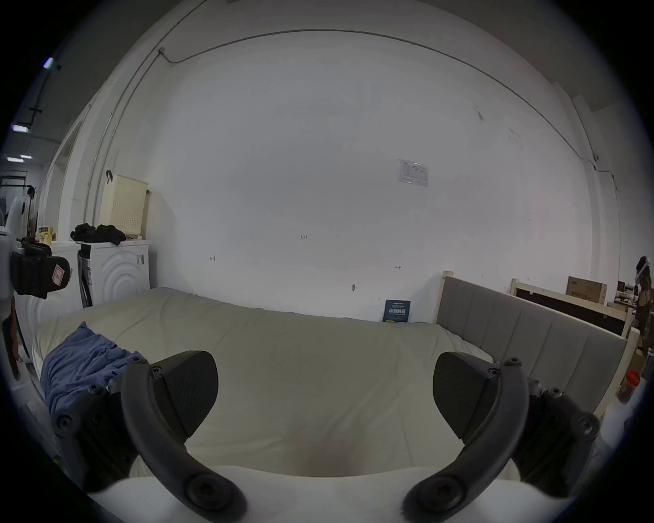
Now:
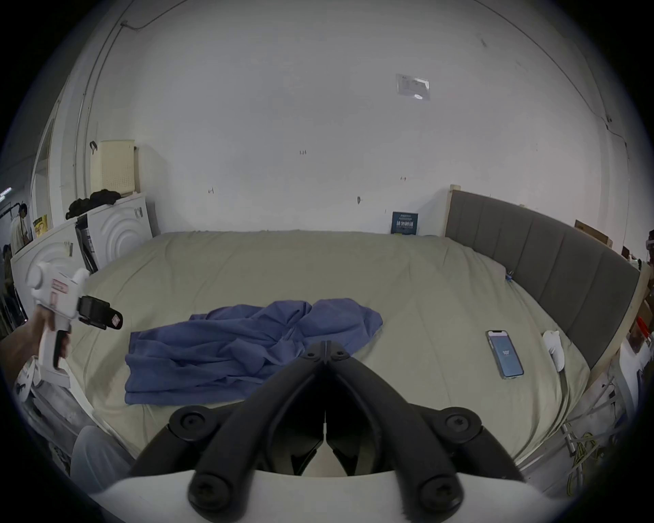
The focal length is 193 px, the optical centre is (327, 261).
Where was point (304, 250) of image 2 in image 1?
[296, 339]
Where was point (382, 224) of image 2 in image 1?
[375, 311]
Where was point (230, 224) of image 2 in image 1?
[227, 294]
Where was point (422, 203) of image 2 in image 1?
[415, 291]
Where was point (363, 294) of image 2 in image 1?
[349, 394]
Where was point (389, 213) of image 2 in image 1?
[382, 301]
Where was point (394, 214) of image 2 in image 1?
[388, 301]
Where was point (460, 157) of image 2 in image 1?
[454, 242]
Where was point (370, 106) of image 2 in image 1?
[371, 195]
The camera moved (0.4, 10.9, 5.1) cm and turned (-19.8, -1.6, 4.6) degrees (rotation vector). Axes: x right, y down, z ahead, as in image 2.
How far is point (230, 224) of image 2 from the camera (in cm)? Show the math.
Same point in image 1: (227, 294)
Lens distortion: too large to triangulate
Estimated depth ~ 121.4 cm
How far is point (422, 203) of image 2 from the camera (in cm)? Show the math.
Same point in image 1: (415, 291)
Lens distortion: too large to triangulate
Estimated depth ~ 112.3 cm
